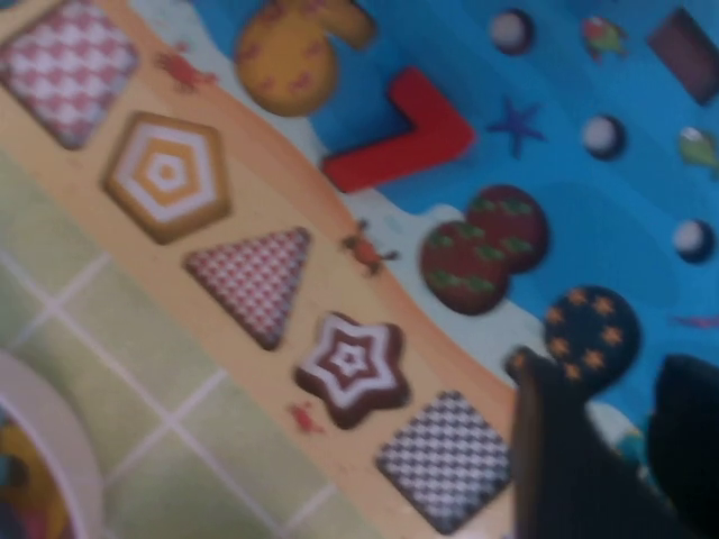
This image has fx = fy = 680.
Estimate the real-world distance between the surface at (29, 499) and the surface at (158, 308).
69 mm

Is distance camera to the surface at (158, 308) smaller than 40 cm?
Yes

